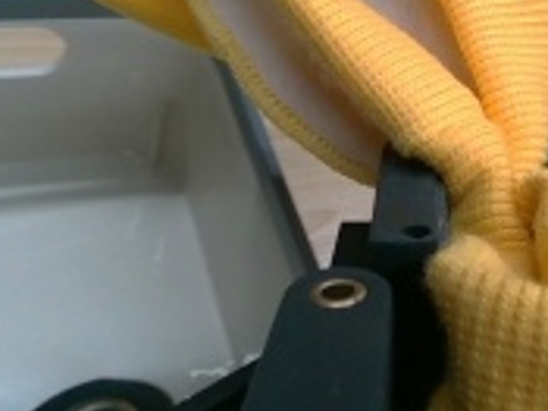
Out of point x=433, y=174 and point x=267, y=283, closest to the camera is point x=433, y=174.
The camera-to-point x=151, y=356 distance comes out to 27.6 cm.
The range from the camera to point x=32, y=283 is 28.6 cm.
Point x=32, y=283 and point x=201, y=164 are 7.7 cm apart.
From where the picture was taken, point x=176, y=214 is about 31.5 cm away.
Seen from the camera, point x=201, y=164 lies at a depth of 29.7 cm.
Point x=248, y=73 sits 11.8 cm from the camera.
